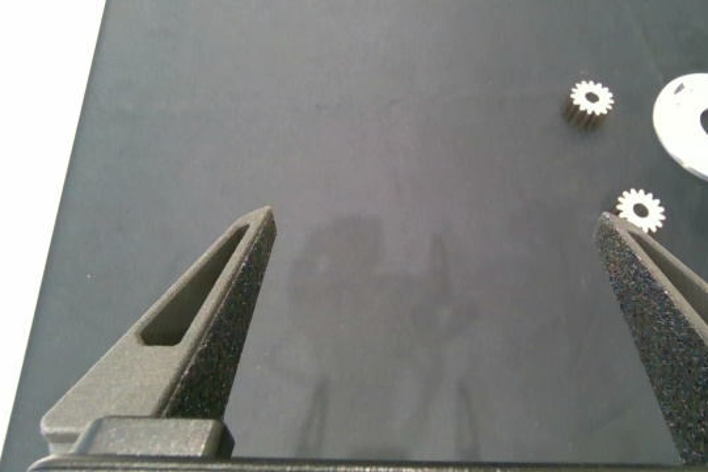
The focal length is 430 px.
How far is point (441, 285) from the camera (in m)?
0.355
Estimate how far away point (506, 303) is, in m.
0.351
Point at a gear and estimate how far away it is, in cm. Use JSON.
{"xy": [633, 198], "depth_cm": 37.0}
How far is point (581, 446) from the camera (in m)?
0.311
